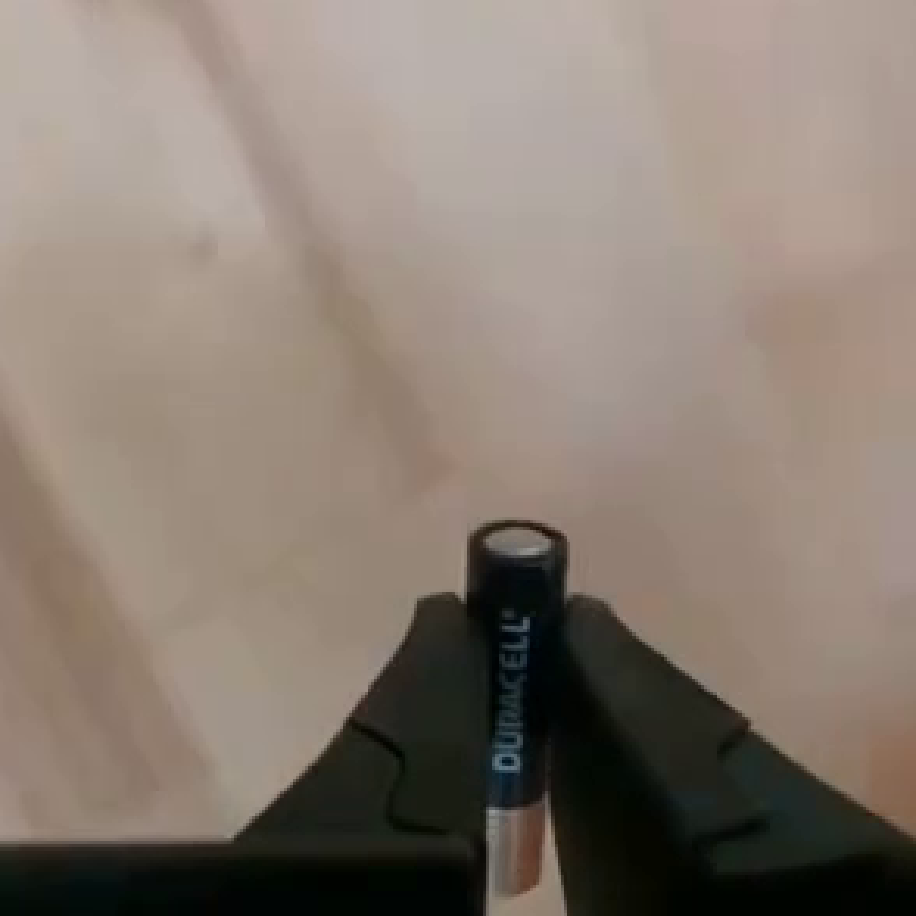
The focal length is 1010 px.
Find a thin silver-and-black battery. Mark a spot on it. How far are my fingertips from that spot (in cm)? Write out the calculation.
Where the fingertips would meet: pixel (522, 634), depth: about 10.9 cm
Thin silver-and-black battery: pixel (518, 553), depth: about 9.4 cm
Ahead = object depth - fingertip depth = 9.4 - 10.9 = -1.5 cm
Right of the fingertips: about -0.2 cm
Down from the fingertips: about -1.0 cm
Straight-line distance = sqrt(ahead^2 + right^2 + down^2) = sqrt((-1.5)^2 + (-0.2)^2 + (-1.0)^2) = 1.8 cm
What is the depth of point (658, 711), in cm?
7.7
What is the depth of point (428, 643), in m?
0.091
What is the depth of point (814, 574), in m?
0.139
